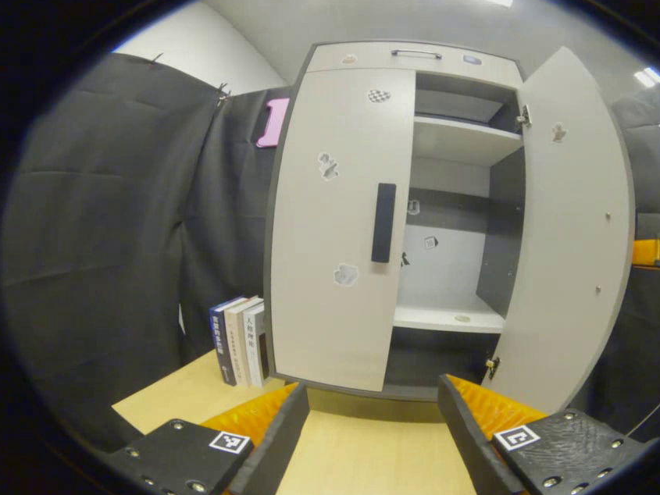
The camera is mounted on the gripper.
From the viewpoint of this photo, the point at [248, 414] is 9.6 cm away.
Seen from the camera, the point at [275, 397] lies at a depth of 11.8 cm.
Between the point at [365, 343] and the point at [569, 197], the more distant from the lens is the point at [365, 343].
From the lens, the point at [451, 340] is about 66.3 cm away.
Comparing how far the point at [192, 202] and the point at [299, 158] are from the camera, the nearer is the point at [299, 158].
